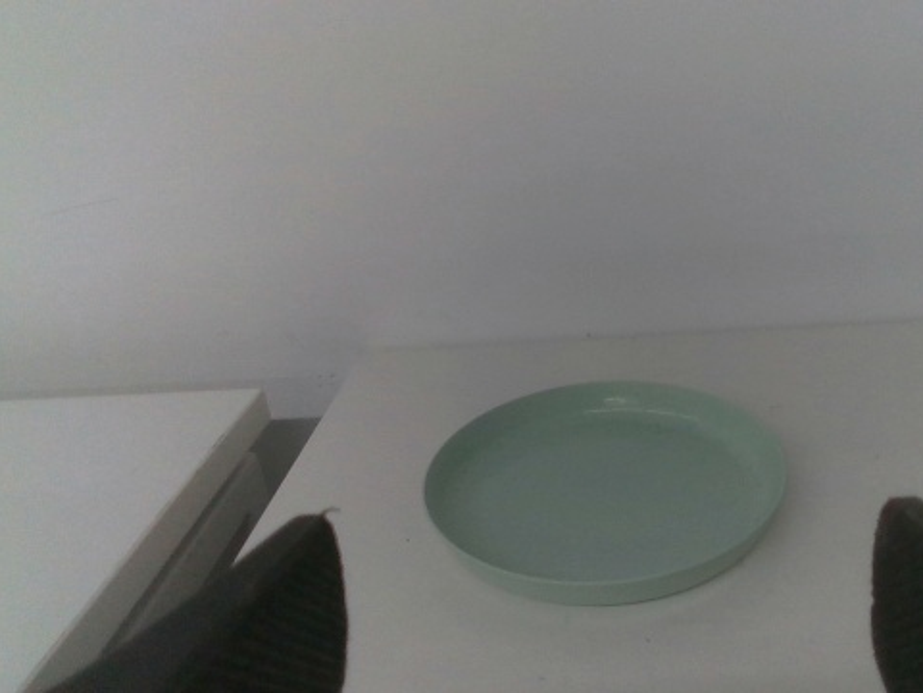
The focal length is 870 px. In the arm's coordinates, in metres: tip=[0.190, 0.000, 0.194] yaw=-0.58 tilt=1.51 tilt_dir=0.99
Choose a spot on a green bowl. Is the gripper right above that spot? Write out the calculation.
Green bowl: pixel (604, 489)
Going straight down, the gripper lands: below the picture
Gap right in the picture ≈ -0.003 m
Gap up in the picture ≈ 0.285 m
Picture right, in the arm's axes = (cos(yaw), sin(yaw)) = (cos(-0.58), sin(-0.58)) = (0.836, -0.548)
Picture up, in the arm's axes = (-sin(yaw), cos(yaw)) = (0.548, 0.836)
Move = gap right × picture right + gap up × picture up = -0.003 × (0.836, -0.548) + 0.285 × (0.548, 0.836) = (0.154, 0.240) m
Target = tip + move = (0.190, 0.000) + (0.154, 0.240) = (0.344, 0.240) m
Distance to move = √(0.154² + 0.240²) = 0.285 m
Lined up (within 0.02 m)? 0.285 ≥ 0.02, so no
